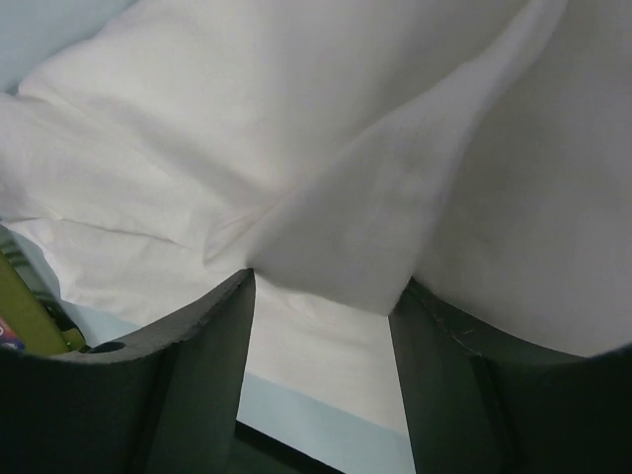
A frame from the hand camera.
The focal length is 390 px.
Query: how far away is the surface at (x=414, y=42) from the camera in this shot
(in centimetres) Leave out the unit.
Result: 10.2
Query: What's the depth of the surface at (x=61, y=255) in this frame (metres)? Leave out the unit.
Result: 0.360
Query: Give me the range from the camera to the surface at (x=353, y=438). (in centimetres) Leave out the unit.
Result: 23.8
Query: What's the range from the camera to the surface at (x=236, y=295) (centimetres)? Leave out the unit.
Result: 12.1
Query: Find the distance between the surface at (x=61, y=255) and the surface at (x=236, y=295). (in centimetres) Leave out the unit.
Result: 32.4
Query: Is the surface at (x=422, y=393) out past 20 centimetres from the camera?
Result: No
